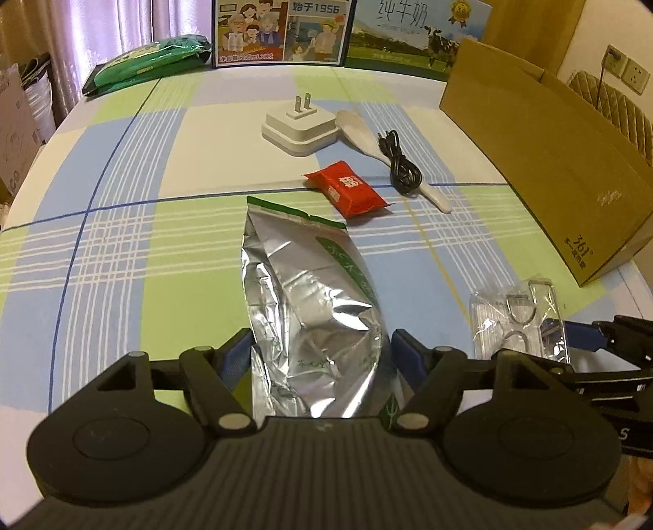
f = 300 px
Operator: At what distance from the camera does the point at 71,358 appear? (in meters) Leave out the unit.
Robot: 0.139
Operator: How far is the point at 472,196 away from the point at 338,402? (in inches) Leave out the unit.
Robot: 10.2
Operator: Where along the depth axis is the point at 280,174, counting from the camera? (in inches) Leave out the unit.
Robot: 10.4
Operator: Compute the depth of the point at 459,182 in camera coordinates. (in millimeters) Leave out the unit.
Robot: 298
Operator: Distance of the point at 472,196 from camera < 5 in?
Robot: No.
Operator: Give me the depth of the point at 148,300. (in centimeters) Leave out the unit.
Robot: 17.7
